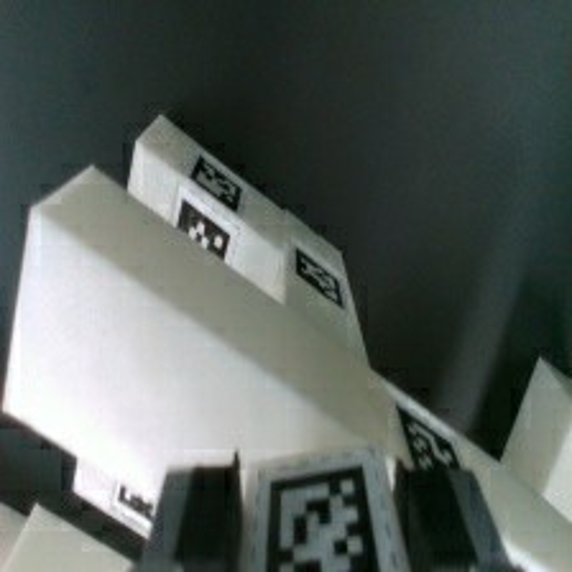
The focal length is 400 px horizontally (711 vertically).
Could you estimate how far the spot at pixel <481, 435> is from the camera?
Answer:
about 214 mm
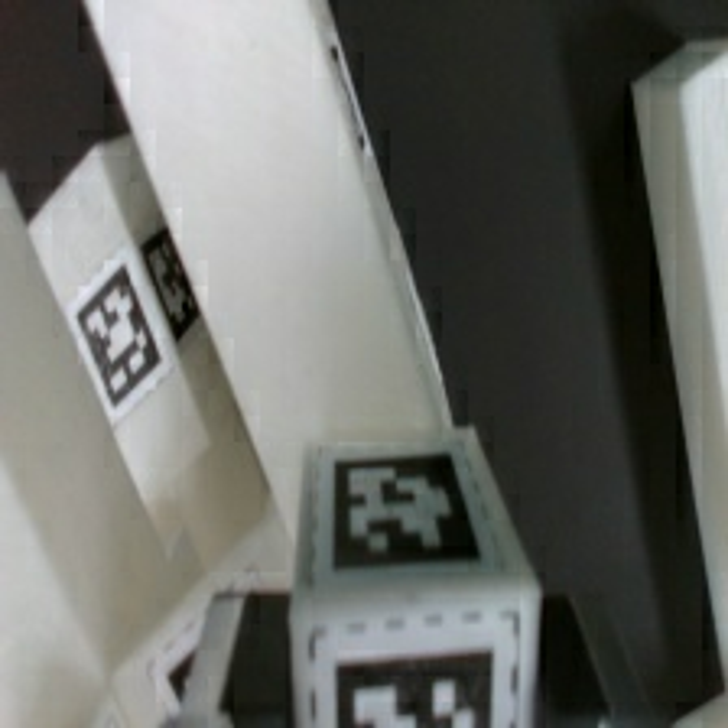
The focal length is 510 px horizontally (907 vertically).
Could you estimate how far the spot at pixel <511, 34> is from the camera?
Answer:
about 181 mm
